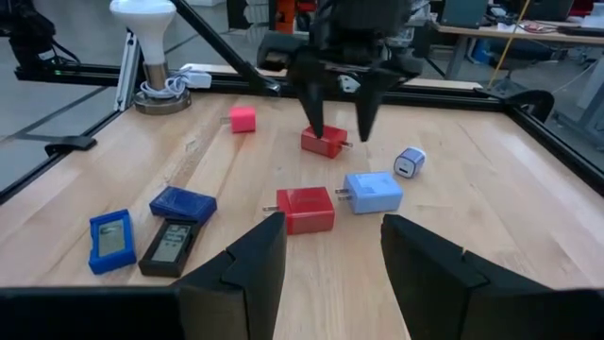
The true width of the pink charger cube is 0.038 metres.
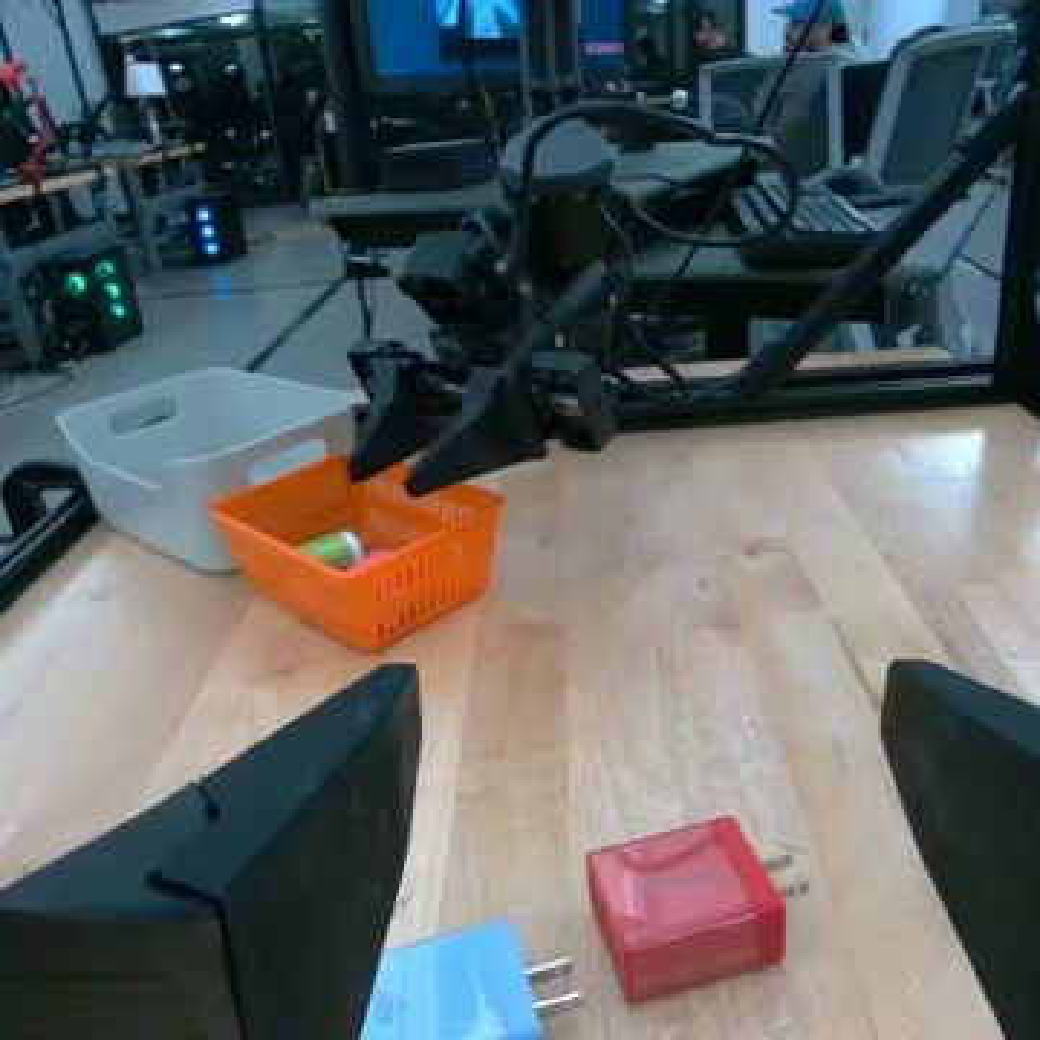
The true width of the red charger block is 0.057 metres.
